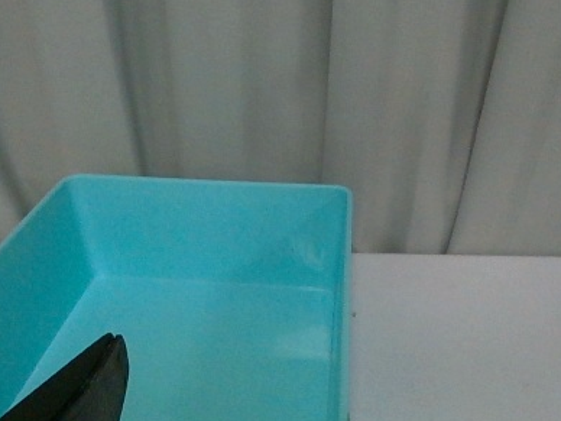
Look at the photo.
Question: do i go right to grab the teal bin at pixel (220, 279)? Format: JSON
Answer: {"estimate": false}

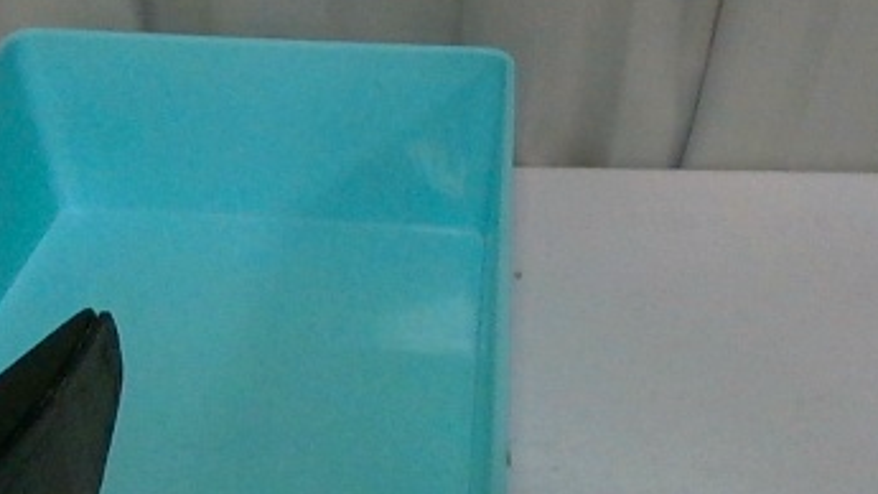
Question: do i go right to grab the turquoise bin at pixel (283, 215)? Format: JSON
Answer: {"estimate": false}

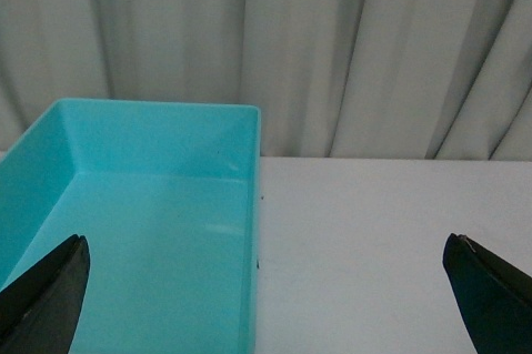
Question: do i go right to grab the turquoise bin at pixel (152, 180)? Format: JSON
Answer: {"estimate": false}

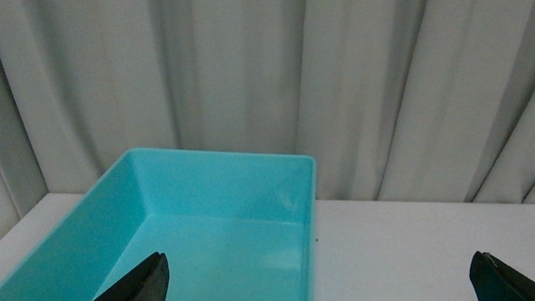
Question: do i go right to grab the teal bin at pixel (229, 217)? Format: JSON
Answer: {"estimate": false}

